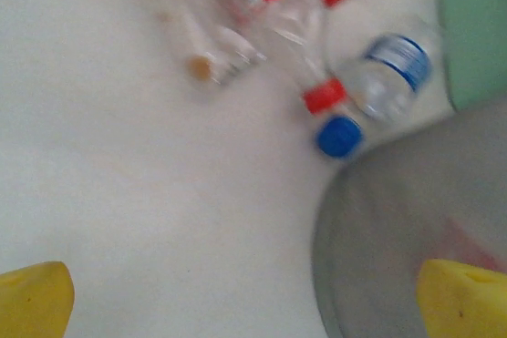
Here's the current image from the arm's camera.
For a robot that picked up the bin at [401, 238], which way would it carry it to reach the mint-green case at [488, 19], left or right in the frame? right
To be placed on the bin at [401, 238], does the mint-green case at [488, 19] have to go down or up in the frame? down
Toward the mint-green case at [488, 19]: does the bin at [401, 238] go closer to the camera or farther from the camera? farther
